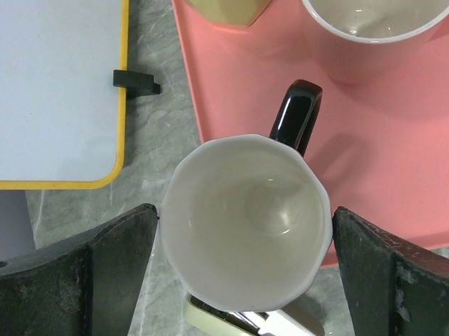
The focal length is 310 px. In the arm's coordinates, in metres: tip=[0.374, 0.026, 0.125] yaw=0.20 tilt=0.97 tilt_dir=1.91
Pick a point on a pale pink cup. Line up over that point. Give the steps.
Pale pink cup: pixel (355, 57)
Going straight down, the gripper lands at: (252, 208)
Error right in the picture: about 0.055 m
Error up in the picture: about 0.081 m
Picture right, in the arm's axes = (cos(yaw), sin(yaw)) = (cos(0.20), sin(0.20)) = (0.980, 0.199)
Picture up, in the arm's axes = (-sin(yaw), cos(yaw)) = (-0.199, 0.980)
Move = error right * picture right + error up * picture up = 0.055 * (0.980, 0.199) + 0.081 * (-0.199, 0.980) = (0.038, 0.090) m
New position = tip + move = (0.374, 0.026) + (0.038, 0.090) = (0.412, 0.116) m
Length of the move = sqrt(0.038^2 + 0.090^2) = 0.098 m
Lined up before the move (within 0.02 m)? 0.098 >= 0.02, so no
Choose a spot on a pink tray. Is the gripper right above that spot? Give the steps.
Pink tray: pixel (411, 158)
Going straight down, the gripper lands at: (252, 208)
Error right in the picture: about 0.105 m
Error up in the picture: about 0.037 m
Picture right, in the arm's axes = (cos(yaw), sin(yaw)) = (cos(0.20), sin(0.20)) = (0.980, 0.199)
Picture up, in the arm's axes = (-sin(yaw), cos(yaw)) = (-0.199, 0.980)
Move = error right * picture right + error up * picture up = 0.105 * (0.980, 0.199) + 0.037 * (-0.199, 0.980) = (0.096, 0.057) m
New position = tip + move = (0.374, 0.026) + (0.096, 0.057) = (0.470, 0.083) m
Length of the move = sqrt(0.096^2 + 0.057^2) = 0.112 m
Lined up (within 0.02 m)? 0.112 >= 0.02, so no
